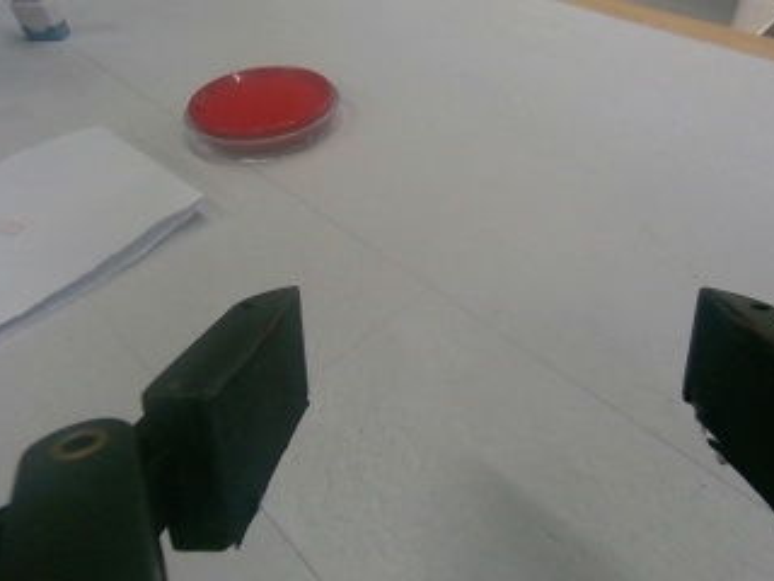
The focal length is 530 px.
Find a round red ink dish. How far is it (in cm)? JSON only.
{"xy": [262, 110], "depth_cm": 27.1}
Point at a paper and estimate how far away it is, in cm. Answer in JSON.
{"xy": [59, 214], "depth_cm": 22.3}
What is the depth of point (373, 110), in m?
0.298
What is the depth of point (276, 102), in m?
0.276
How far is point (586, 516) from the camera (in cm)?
14.2
